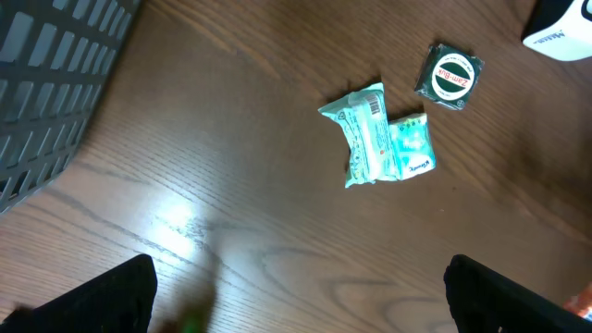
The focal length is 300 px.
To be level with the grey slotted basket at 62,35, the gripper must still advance 15 cm.
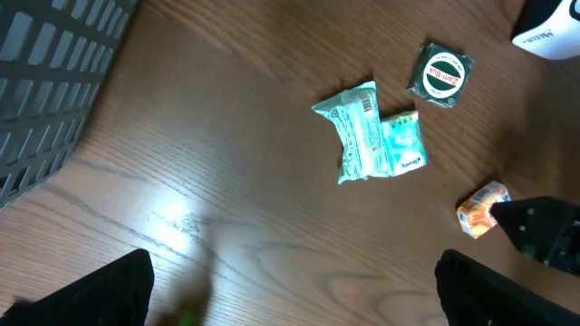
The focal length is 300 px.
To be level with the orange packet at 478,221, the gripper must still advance 27 cm.
